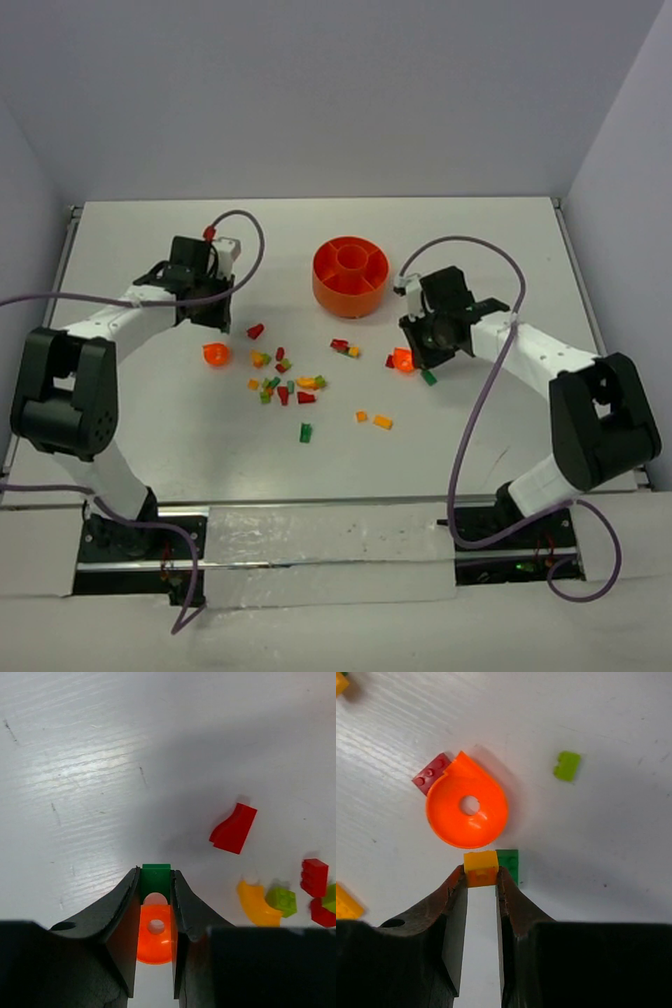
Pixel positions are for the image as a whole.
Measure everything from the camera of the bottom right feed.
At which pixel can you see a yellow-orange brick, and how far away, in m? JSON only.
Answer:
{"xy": [481, 866], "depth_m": 0.142}

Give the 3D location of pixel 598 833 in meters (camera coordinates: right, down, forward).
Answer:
(0.061, -0.004, 0.180)

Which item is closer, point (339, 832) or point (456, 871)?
point (456, 871)

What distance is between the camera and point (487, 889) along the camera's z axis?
107 millimetres

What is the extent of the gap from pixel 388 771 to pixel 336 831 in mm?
60

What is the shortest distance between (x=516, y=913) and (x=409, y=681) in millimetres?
139

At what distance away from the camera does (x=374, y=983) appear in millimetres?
29

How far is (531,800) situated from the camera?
173 millimetres

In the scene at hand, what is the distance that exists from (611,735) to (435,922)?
141mm

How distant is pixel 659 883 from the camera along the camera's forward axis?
0.194 m

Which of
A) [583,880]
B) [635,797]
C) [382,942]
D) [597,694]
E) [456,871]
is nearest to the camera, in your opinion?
[382,942]

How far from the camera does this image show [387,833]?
0.183 m

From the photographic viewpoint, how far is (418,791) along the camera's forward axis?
0.172 m

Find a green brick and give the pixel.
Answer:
(509, 865)

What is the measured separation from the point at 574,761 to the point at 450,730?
0.242ft

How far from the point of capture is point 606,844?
183mm

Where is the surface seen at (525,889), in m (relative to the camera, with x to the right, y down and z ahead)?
(0.015, 0.035, 0.198)

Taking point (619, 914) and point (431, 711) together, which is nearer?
point (431, 711)

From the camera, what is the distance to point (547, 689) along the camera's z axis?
5.86 inches
